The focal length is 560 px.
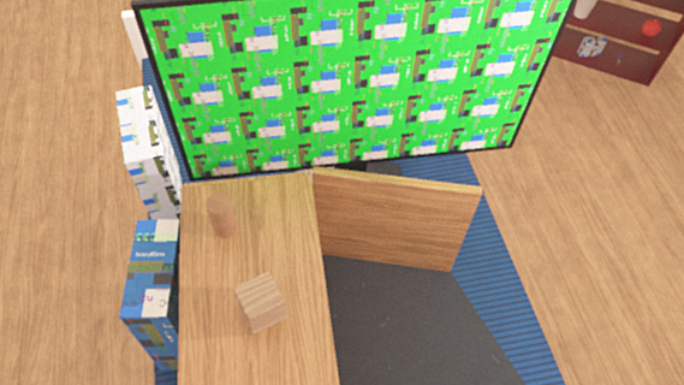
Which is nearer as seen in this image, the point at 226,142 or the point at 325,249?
the point at 226,142

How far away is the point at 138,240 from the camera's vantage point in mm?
764

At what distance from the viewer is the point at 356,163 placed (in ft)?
3.184

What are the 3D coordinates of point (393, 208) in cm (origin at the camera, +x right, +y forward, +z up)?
(7.7, 85.9, -2.5)

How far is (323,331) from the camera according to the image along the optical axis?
0.674m

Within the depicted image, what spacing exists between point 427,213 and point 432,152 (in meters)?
0.159

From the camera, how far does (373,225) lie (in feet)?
2.967

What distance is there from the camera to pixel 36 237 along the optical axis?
1.820 metres

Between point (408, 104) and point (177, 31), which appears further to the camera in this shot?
point (408, 104)

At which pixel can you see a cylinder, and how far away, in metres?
(221,214), 0.703 metres

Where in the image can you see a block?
[261, 302]

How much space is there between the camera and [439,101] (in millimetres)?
879

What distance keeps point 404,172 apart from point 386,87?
1.027ft

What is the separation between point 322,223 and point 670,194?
5.180 feet

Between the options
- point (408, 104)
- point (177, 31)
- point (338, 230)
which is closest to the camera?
point (177, 31)

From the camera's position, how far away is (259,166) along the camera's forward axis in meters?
0.937

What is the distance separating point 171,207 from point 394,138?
400 millimetres

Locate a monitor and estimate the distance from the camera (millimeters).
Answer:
(356,67), 797 millimeters

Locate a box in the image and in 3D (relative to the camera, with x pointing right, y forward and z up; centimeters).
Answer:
(149,153), at (-29.8, 85.6, 6.0)

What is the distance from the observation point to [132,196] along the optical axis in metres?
1.928

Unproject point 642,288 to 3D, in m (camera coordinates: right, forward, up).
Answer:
(0.930, 1.781, -0.299)
